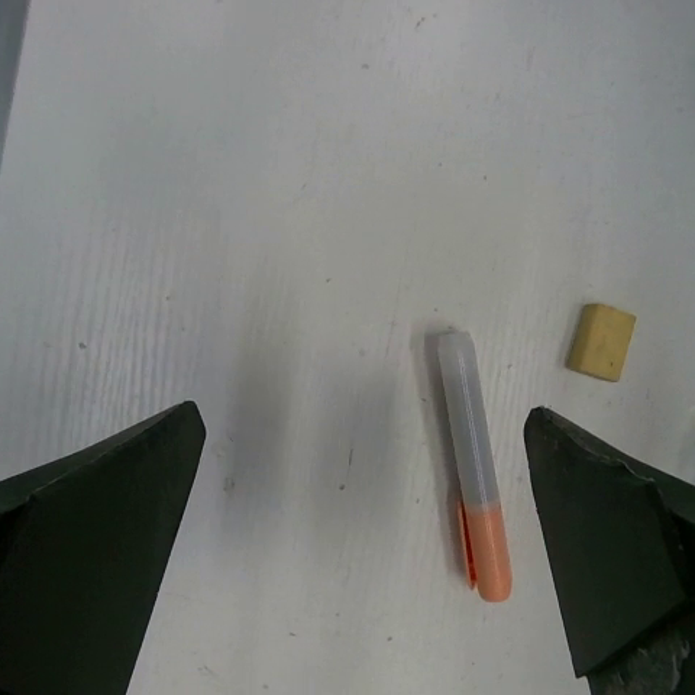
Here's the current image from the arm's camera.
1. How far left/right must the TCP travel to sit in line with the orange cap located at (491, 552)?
Something like 5.1cm to the right.
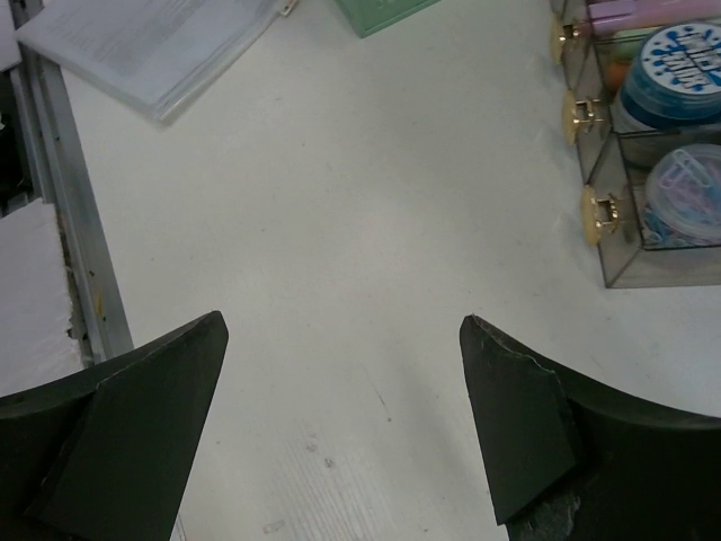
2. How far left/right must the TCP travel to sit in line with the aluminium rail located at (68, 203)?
Something like 28.8cm to the left.
